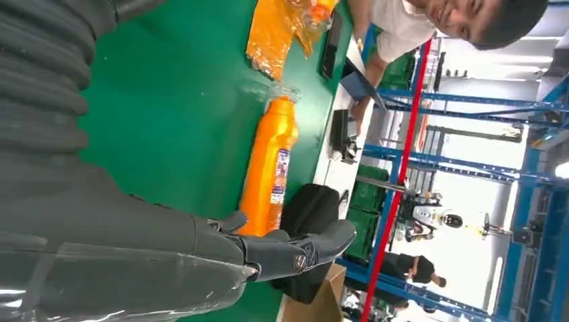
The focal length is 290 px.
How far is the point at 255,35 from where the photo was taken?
482 mm

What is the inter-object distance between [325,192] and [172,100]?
0.471m

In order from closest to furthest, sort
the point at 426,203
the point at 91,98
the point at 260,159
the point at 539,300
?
the point at 91,98 < the point at 260,159 < the point at 539,300 < the point at 426,203

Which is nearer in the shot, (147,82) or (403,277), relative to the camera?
(147,82)

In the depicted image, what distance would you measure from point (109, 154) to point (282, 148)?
28.2 centimetres

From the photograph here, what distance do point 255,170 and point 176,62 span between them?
0.223m

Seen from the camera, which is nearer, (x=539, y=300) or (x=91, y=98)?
(x=91, y=98)

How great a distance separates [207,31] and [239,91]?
111 millimetres

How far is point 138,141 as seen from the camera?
13.32 inches

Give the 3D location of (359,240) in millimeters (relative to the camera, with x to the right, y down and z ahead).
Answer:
(688, 706, 2630)

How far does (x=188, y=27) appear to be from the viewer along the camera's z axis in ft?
1.212

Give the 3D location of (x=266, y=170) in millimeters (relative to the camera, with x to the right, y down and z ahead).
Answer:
(-32, 12, 507)

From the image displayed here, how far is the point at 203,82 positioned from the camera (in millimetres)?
411

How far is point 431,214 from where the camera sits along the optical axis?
13.293 feet

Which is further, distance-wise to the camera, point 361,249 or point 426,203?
point 426,203

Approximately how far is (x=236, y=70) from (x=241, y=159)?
0.507 feet

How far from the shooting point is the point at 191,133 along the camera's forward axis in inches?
16.12

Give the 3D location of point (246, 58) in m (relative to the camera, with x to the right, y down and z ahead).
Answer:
(-0.063, -0.176, 0.484)

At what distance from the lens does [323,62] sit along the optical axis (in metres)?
0.759

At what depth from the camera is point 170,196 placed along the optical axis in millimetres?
398

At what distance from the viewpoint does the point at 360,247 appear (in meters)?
2.626

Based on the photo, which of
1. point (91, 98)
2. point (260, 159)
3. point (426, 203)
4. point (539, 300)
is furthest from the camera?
point (426, 203)

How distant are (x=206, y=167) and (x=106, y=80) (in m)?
0.193
